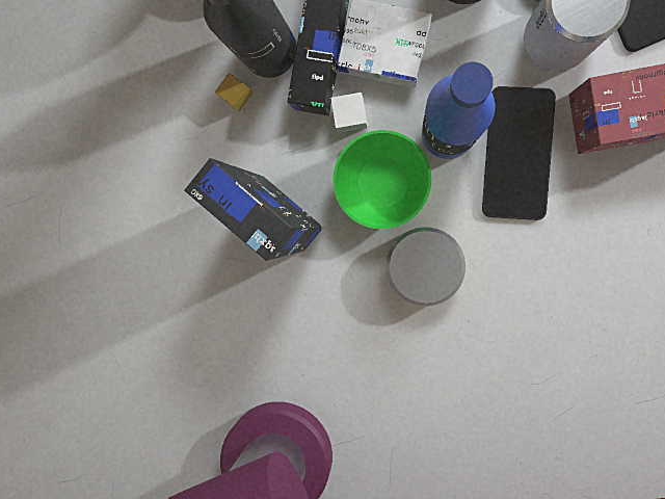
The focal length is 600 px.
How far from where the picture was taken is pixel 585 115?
598 millimetres

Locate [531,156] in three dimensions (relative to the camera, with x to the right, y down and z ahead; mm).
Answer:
(216, -101, 641)

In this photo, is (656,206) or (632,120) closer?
(632,120)

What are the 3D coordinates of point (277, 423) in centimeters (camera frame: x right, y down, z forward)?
(-6.0, 19.2, 66.0)

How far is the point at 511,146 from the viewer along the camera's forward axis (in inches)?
25.34

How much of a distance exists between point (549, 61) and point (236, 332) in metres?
0.454

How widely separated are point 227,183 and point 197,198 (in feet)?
0.091

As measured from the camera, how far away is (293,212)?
23.25 inches

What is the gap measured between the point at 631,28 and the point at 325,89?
0.331 m

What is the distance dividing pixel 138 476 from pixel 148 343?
0.161 metres

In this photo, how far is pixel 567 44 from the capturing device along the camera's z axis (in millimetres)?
551

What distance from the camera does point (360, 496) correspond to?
2.258 feet

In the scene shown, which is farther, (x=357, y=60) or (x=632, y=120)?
(x=357, y=60)

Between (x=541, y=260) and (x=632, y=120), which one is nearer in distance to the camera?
(x=632, y=120)

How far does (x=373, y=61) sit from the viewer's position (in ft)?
2.091

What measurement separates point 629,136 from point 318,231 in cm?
32.8

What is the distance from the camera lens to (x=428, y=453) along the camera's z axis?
0.677m

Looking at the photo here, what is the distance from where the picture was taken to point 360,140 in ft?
2.080

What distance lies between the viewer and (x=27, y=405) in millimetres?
733

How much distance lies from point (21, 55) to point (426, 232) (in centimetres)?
52.0

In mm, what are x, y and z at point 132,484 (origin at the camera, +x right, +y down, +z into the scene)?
(-240, 282, 721)
